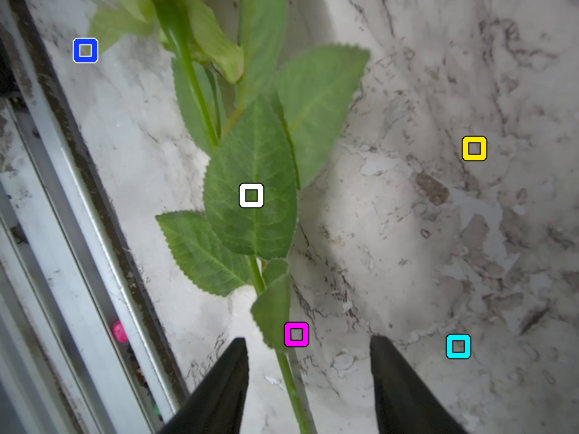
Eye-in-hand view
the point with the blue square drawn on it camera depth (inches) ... 4.5
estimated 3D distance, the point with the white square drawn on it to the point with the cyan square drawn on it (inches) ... 4.9
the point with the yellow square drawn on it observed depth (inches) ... 4.1
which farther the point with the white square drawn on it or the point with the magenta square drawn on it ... point with the magenta square drawn on it
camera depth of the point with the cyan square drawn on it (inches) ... 4.7
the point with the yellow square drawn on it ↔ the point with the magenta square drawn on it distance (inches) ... 4.7
